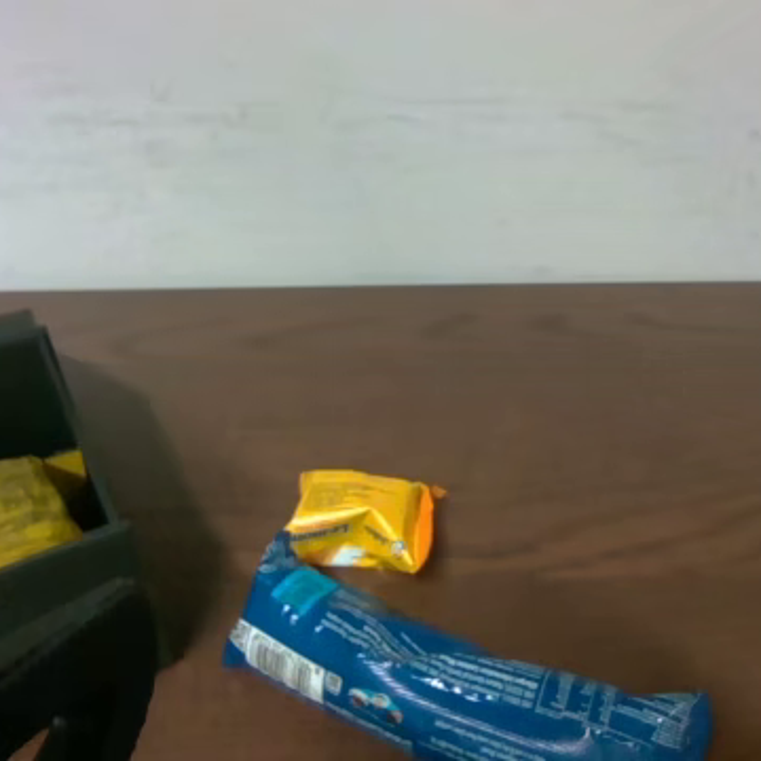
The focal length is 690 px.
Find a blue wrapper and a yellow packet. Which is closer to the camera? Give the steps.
Blue wrapper: at (457, 704), depth ≈ 22.5 cm
Yellow packet: at (358, 527), depth ≈ 31.1 cm
Comparison: 22.5 < 31.1
Closer to the camera: blue wrapper
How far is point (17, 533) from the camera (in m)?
0.269
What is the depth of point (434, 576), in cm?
32.1
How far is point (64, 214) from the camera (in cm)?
57.2
